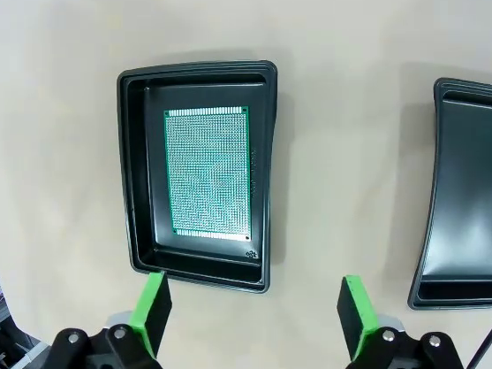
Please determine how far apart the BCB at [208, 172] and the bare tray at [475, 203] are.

24.6 cm

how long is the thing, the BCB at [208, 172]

12.0 cm

